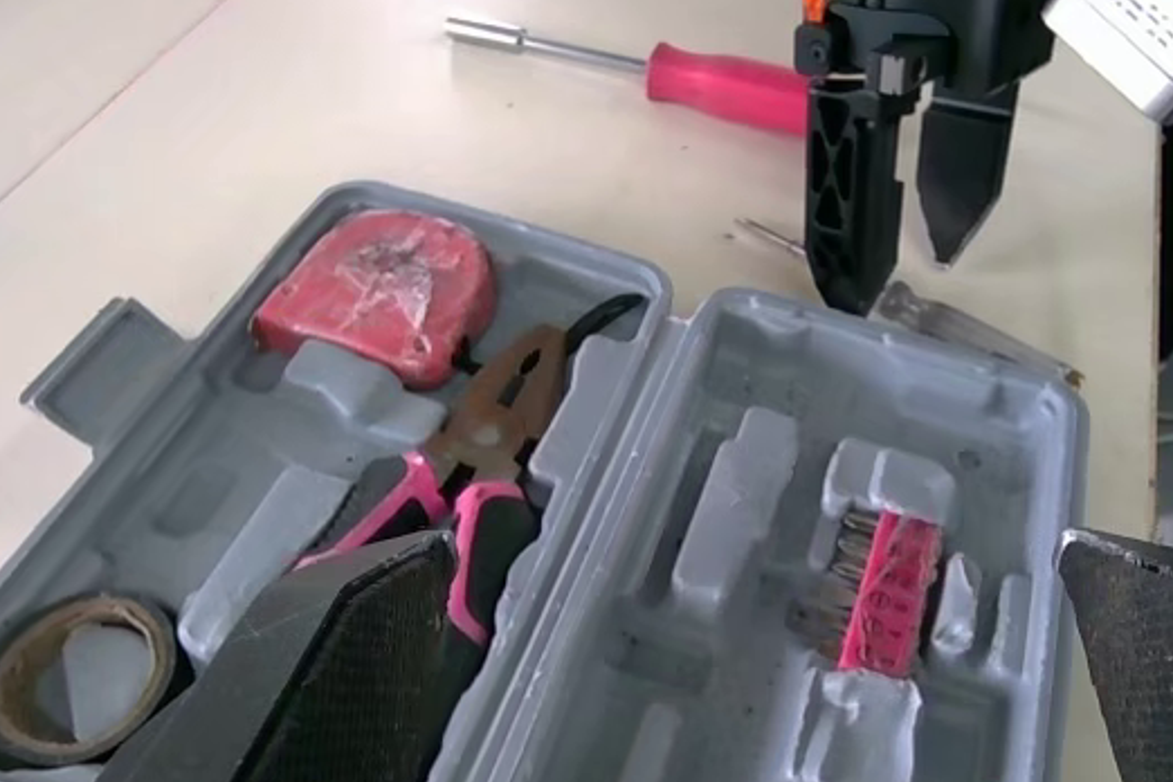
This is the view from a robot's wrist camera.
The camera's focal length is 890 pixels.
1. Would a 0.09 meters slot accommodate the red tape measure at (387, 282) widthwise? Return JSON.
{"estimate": true}
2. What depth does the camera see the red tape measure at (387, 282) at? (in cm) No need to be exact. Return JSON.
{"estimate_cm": 26}
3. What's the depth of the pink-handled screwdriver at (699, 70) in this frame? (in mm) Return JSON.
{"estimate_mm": 349}
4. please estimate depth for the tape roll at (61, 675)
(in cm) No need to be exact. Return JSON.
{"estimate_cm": 21}
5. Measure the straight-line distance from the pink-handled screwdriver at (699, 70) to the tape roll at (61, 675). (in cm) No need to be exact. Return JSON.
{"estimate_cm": 30}
